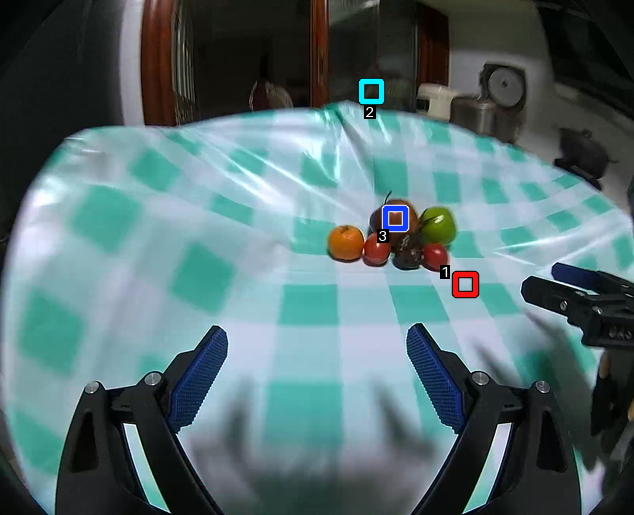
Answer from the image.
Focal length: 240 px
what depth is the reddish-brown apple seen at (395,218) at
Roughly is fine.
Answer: 29 cm
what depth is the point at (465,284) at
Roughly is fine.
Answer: 26 cm
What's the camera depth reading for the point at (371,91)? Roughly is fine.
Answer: 126 cm
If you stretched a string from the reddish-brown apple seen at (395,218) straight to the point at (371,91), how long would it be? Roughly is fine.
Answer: 144 cm
